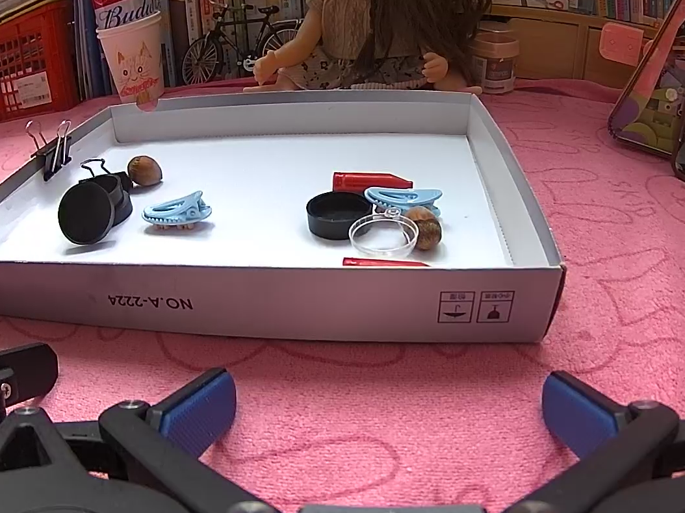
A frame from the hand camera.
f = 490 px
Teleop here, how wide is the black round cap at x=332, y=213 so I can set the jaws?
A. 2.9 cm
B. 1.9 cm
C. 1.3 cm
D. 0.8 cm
A
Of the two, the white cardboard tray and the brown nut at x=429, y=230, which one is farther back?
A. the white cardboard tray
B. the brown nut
B
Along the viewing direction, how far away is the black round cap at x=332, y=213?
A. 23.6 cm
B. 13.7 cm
A
